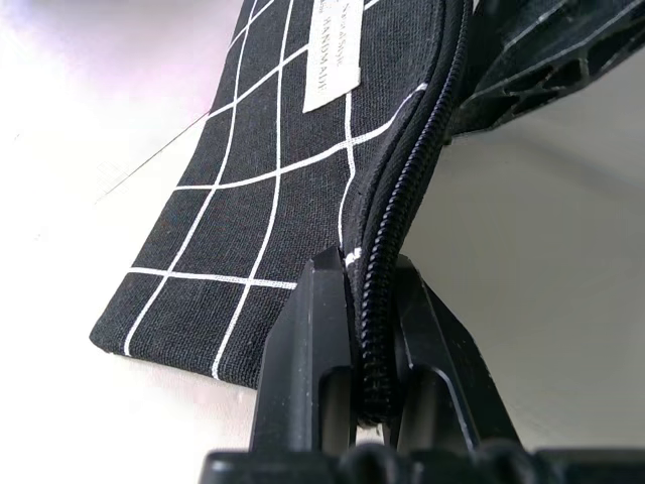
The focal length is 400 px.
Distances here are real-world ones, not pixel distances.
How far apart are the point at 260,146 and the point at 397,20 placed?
67 millimetres

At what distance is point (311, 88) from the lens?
142mm

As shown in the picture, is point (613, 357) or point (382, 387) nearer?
point (382, 387)

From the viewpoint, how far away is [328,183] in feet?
0.396

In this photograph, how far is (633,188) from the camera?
13.1cm

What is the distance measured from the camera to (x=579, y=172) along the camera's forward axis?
0.136m

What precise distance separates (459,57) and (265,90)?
103 millimetres

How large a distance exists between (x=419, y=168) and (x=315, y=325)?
34mm

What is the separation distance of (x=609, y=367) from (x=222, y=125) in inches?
6.72

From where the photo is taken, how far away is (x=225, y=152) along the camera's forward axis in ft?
0.561

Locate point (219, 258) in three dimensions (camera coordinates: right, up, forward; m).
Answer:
(-0.035, -0.005, 0.135)

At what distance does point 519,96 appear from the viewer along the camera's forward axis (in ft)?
0.293

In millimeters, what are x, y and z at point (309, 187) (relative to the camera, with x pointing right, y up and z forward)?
(-4, 18, 126)

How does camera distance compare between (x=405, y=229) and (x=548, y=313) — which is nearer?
(x=405, y=229)

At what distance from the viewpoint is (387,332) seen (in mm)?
67

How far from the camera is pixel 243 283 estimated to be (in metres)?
0.123

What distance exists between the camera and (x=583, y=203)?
13.1 cm

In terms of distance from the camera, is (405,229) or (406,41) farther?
(406,41)

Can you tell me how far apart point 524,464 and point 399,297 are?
3.1 centimetres

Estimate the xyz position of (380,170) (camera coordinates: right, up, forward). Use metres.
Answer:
(0.011, 0.014, 0.077)
